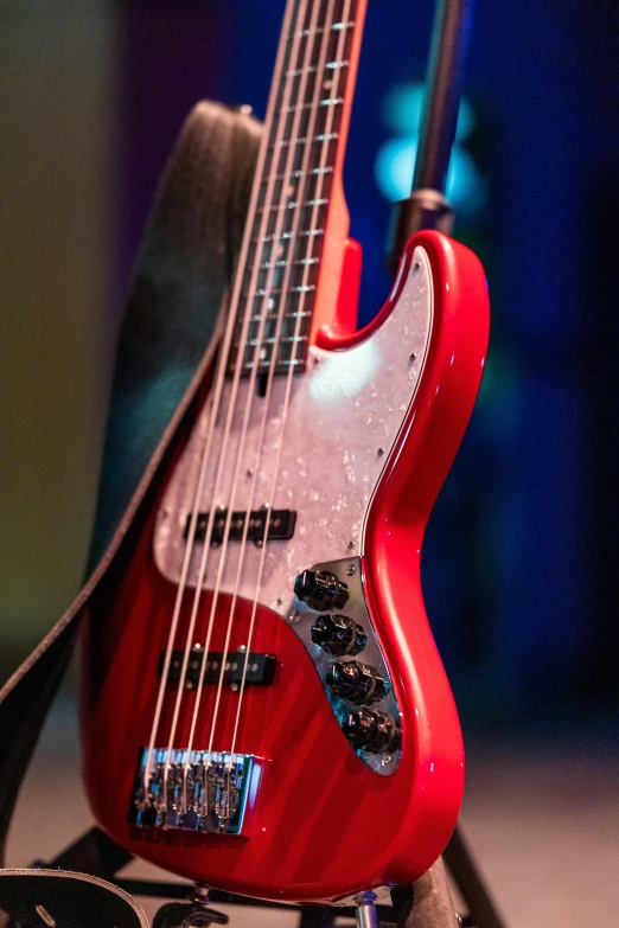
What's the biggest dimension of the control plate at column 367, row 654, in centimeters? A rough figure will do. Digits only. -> 14
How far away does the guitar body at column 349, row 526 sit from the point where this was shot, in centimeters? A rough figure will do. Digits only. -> 82
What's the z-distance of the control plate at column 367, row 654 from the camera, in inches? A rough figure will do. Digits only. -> 30
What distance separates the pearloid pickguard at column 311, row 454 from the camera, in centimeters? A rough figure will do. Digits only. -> 87
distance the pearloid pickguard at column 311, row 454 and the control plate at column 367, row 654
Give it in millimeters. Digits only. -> 164
